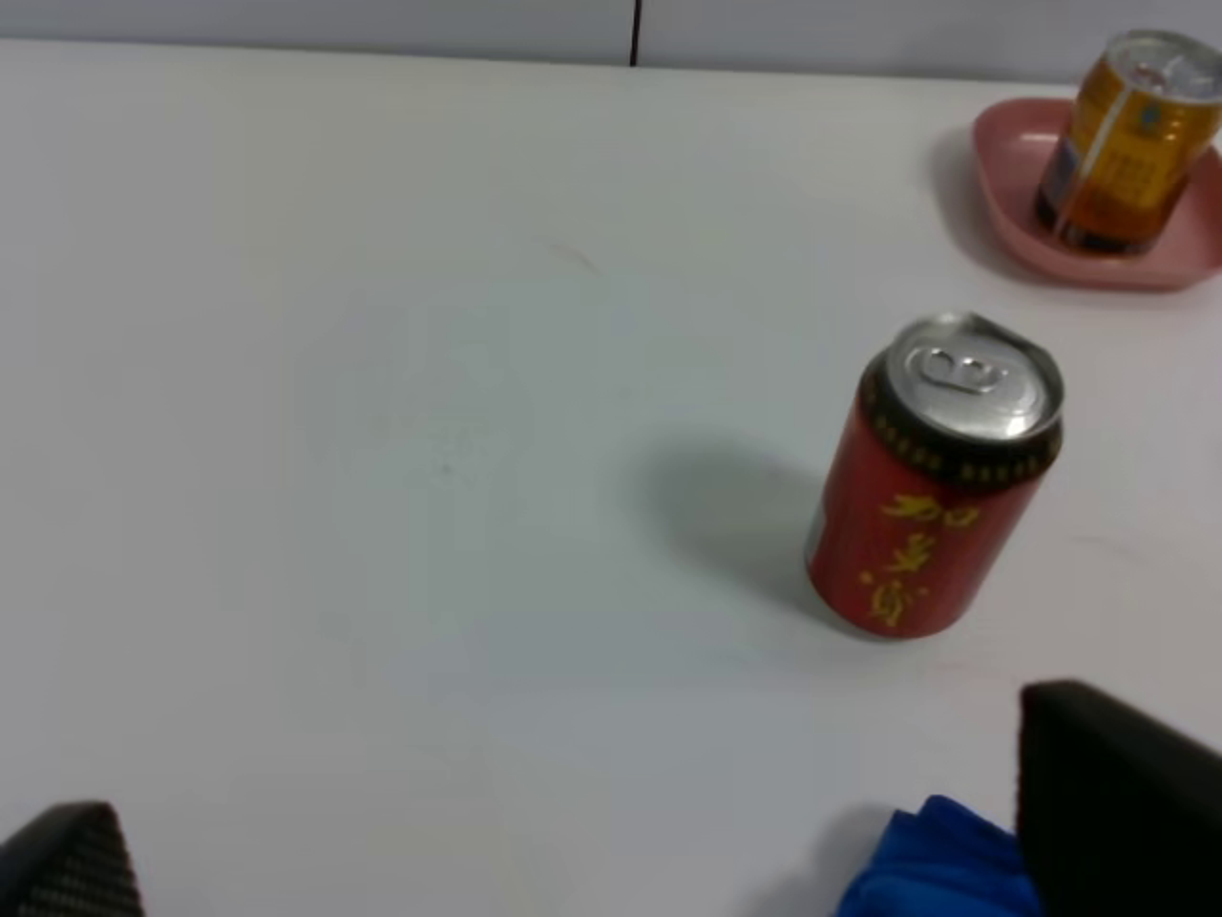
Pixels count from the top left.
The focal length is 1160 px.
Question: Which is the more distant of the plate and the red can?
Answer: plate

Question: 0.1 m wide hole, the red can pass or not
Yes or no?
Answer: yes

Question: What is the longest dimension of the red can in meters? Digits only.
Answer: 0.126

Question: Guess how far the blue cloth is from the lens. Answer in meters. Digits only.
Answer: 0.366

